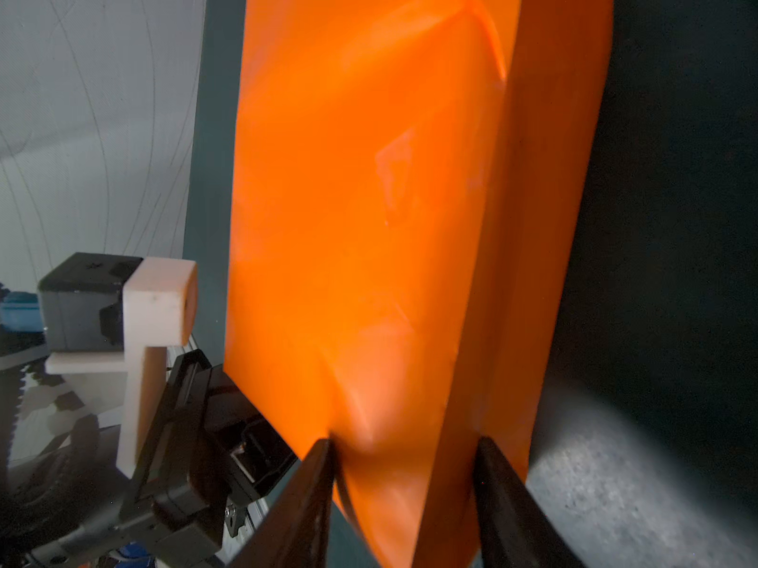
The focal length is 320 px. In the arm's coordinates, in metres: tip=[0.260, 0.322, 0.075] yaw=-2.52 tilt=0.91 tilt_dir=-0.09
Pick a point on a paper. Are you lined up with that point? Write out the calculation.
Paper: at (377, 221)
Spot straight below the gripper: (396, 455)
Error right in the picture ≈ 0.013 m, ignoring height (the point only appears left of the landing spot because of the viewpoint)
Error up in the picture ≈ 0.061 m
Picture right, in the arm's axes = (cos(yaw), sin(yaw)) = (cos(-2.52), sin(-2.52)) = (-0.813, -0.582)
Picture up, in the arm's axes = (-sin(yaw), cos(yaw)) = (0.582, -0.813)
Move = error right · picture right + error up · picture up = 0.013 · (-0.813, -0.582) + 0.061 · (0.582, -0.813) = (0.025, -0.057) m
Goal = tip + move = (0.260, 0.322) + (0.025, -0.057) = (0.285, 0.265) m
Distance to move = √(0.025² + (-0.057)²) = 0.062 m
Lined up (within 0.02 m)? 0.062 ≥ 0.02, so no
